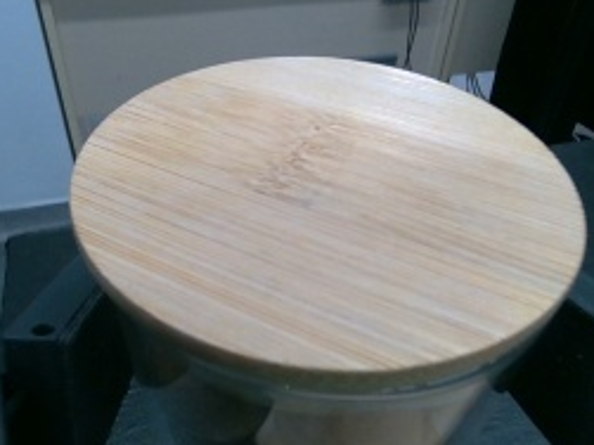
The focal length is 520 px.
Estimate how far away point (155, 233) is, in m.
0.067
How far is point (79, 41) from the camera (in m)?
1.388
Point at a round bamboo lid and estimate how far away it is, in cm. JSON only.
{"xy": [327, 216], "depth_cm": 6.9}
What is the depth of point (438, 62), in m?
1.713
